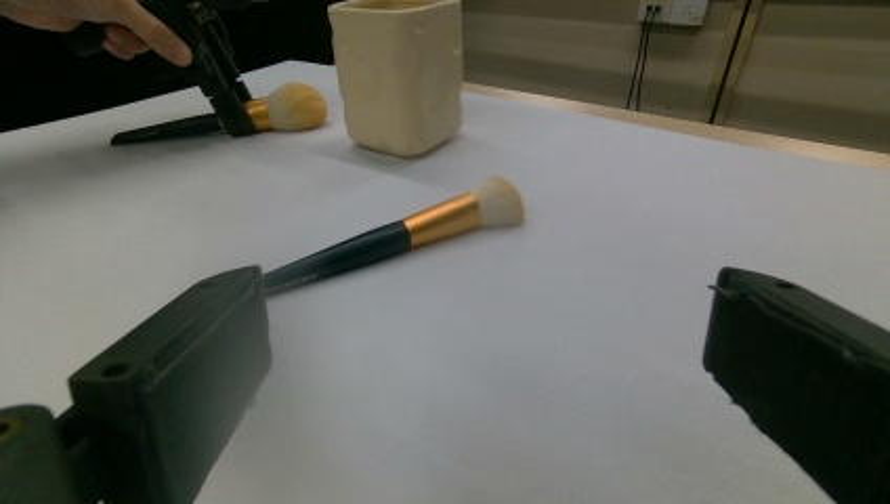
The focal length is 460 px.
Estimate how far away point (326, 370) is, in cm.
19.6
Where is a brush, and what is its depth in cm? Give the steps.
Location: (485, 206)
Endpoints: (301, 259), (519, 196)
Span in pixels = √((519 - 301)² + (259 - 196)²) = 227 px
Physical span ≈ 12.9 cm
Distance = focal length × physical span / span in pixels = 460 × 12.9 / 227 = 26.1 cm
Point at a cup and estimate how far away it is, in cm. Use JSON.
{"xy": [397, 36], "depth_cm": 30.8}
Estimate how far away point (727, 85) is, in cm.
127.2
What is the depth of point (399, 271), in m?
0.249
